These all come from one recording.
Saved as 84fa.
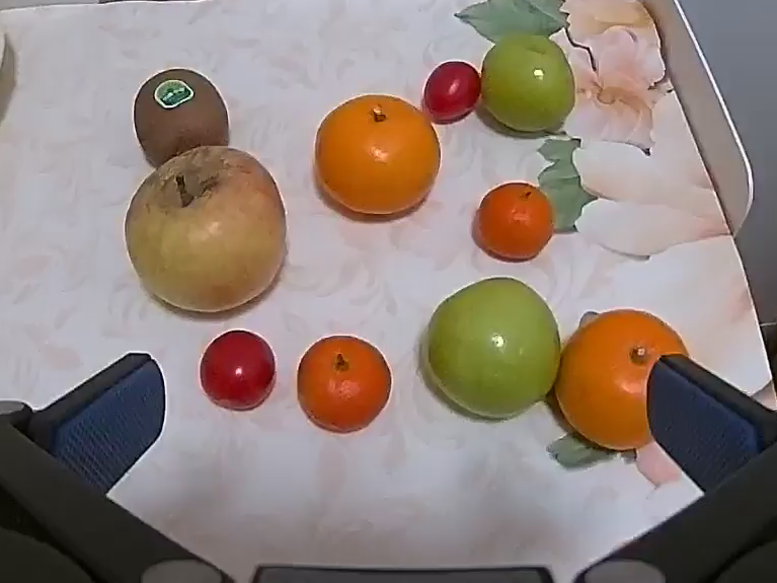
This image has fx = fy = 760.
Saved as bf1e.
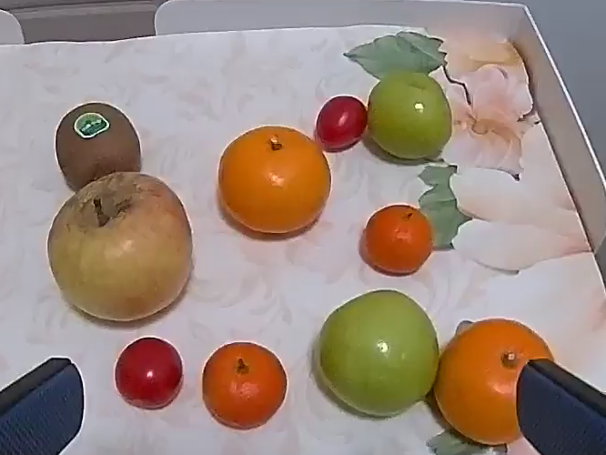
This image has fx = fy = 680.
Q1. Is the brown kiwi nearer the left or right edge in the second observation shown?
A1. left

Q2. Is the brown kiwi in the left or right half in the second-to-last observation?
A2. left

